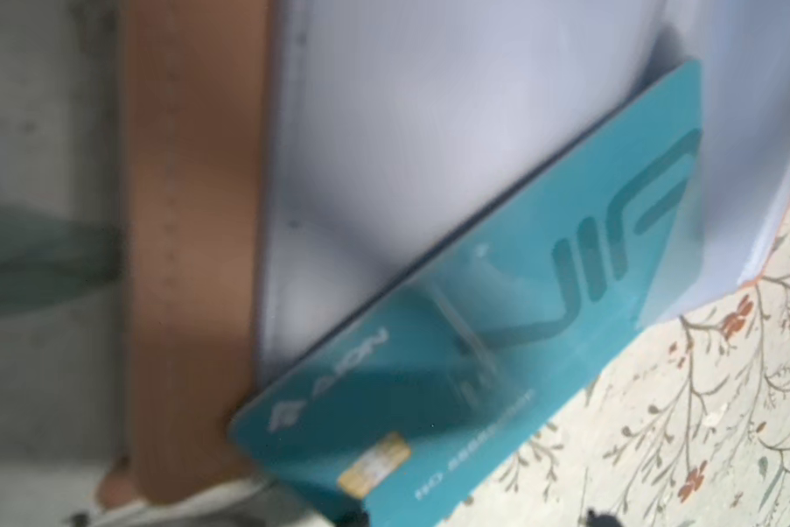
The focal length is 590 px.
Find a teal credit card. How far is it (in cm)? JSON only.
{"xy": [418, 397], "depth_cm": 8.7}
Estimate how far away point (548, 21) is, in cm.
7.4
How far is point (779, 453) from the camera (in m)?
0.283
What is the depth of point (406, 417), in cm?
8.6
